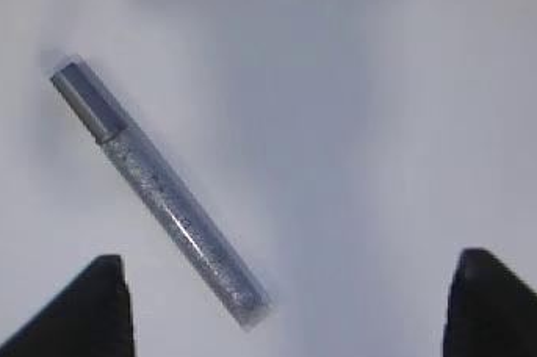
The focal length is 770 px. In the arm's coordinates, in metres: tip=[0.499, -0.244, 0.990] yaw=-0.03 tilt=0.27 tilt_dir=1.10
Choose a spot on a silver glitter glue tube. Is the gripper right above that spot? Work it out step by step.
Silver glitter glue tube: at (158, 194)
Where the gripper would land: (219, 90)
Error right in the image ≈ -0.025 m
Error up in the image ≈ -0.039 m
Image right, in the arm's axes = (cos(yaw), sin(yaw)) = (cos(-0.03), sin(-0.03)) = (1.000, -0.030)
Image up, in the arm's axes = (-sin(yaw), cos(yaw)) = (0.030, 1.000)
Move = error right × image right + error up × image up = -0.025 × (1.000, -0.030) + (-0.039) × (0.030, 1.000) = (-0.026, -0.038) m
Goal = tip + move = (0.499, -0.244) + (-0.026, -0.038) = (0.473, -0.282) m
Distance to move = √((-0.026)² + (-0.038)²) = 0.046 m
Lined up (within 0.02 m)? 0.046 ≥ 0.02, so no
